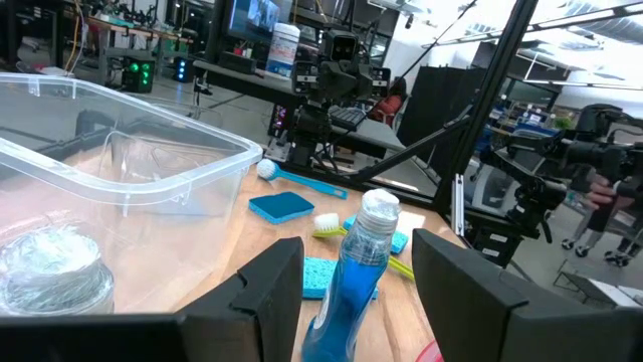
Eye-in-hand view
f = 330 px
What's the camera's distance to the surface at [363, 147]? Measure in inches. 45.3 inches
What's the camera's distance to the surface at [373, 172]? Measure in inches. 30.2 inches
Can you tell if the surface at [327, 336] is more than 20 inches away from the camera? Nope
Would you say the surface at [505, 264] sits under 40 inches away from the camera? Yep
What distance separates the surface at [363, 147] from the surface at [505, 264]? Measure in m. 0.569 metres
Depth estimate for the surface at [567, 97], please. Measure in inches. 190.3 inches
